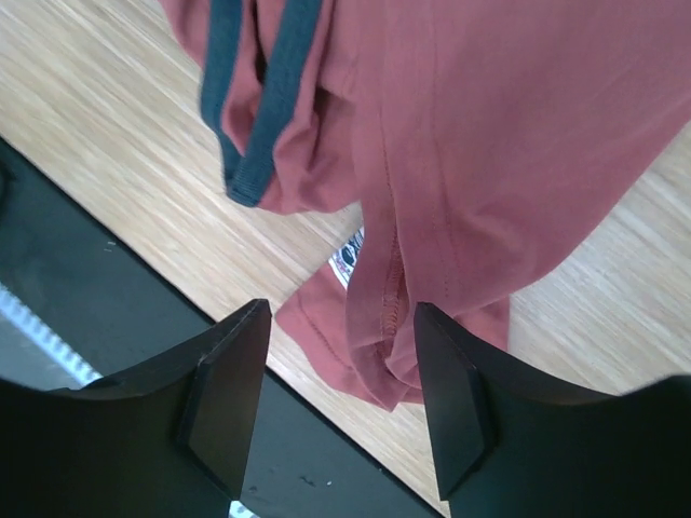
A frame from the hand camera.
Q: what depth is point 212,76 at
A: Approx. 19.6 cm.
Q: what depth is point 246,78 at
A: Approx. 19.4 cm.
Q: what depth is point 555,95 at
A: Approx. 16.8 cm.
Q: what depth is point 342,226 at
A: Approx. 23.2 cm.
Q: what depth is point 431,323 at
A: Approx. 12.0 cm.
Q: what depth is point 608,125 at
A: Approx. 16.9 cm.
